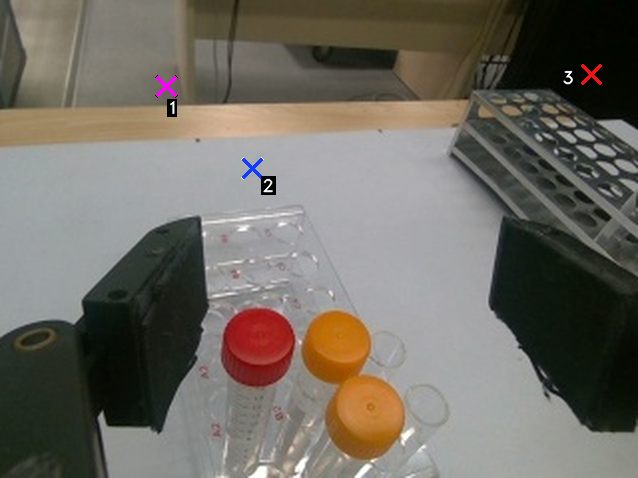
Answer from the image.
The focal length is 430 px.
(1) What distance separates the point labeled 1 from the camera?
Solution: about 1856 mm
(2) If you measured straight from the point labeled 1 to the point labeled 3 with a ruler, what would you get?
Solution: about 1578 mm
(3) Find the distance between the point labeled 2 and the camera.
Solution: about 390 mm
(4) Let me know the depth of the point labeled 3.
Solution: about 1263 mm
